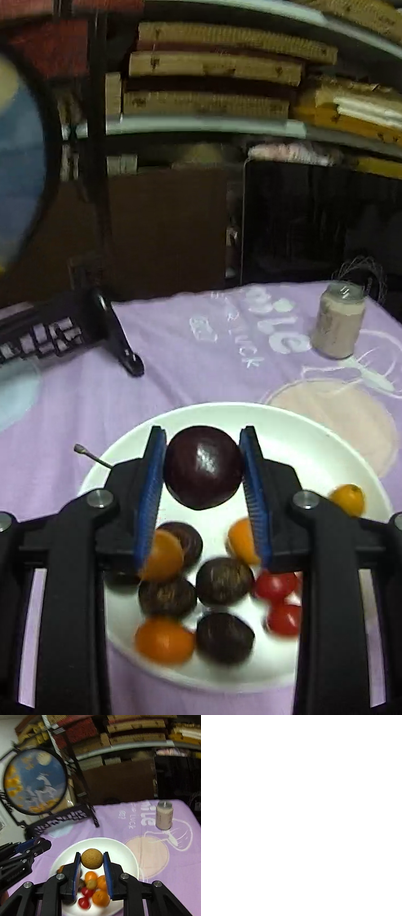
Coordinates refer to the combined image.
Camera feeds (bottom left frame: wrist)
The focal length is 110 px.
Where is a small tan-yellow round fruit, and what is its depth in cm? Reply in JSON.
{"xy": [91, 858], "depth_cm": 11.3}
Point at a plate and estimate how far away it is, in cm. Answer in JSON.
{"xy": [123, 848], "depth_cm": 30.8}
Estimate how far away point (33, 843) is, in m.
0.18
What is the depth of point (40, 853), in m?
0.17
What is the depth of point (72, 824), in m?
0.56
